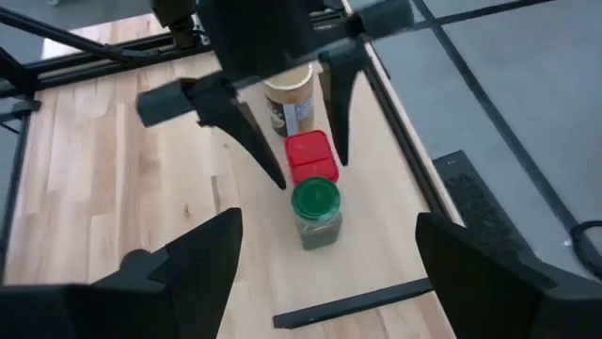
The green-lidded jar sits 6 inches from the gripper's fingertips.
